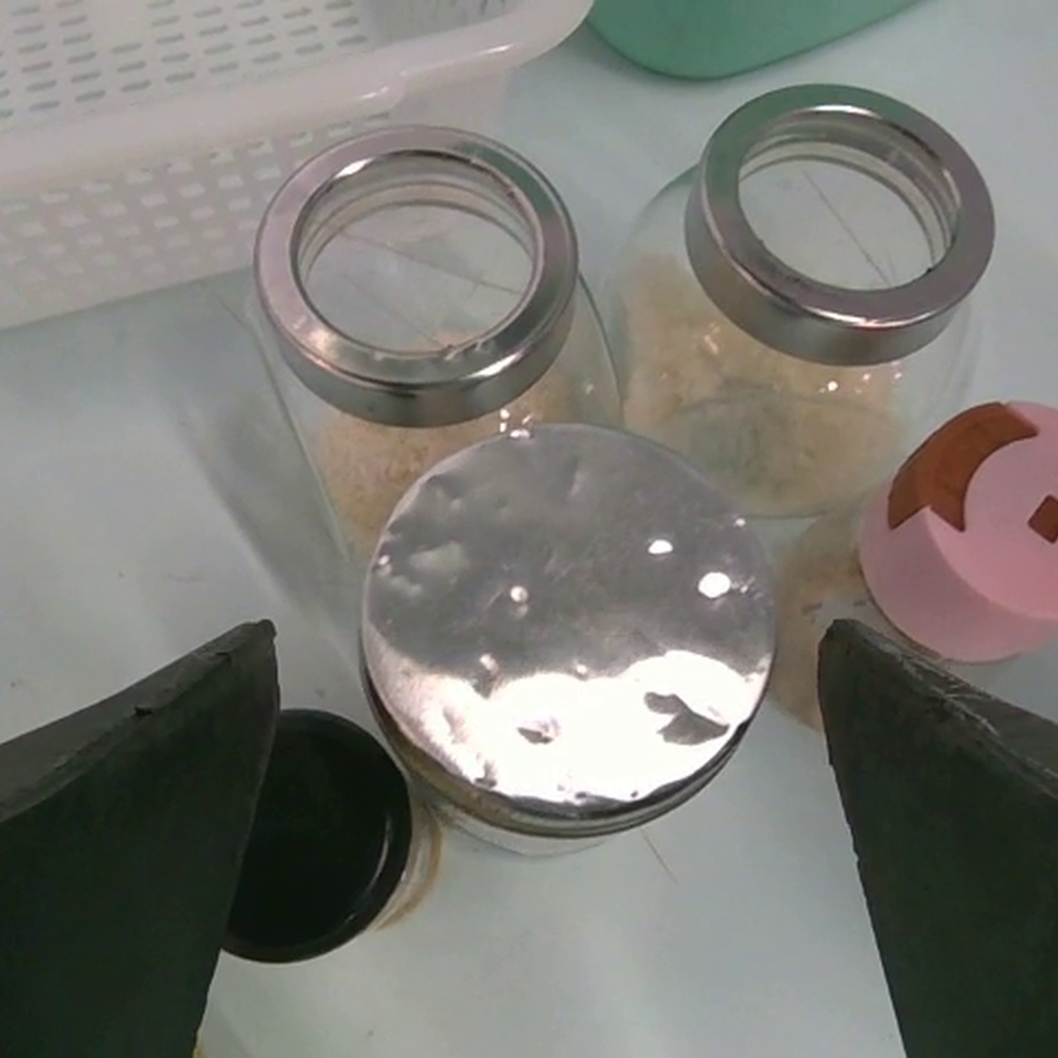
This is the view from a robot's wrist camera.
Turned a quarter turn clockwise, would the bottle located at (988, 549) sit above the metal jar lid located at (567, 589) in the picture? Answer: no
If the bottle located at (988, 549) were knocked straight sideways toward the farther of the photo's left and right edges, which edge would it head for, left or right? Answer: left
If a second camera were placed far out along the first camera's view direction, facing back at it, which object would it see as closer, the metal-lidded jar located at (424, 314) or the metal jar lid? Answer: the metal-lidded jar
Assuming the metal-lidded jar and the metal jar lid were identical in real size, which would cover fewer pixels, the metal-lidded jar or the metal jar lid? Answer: the metal-lidded jar
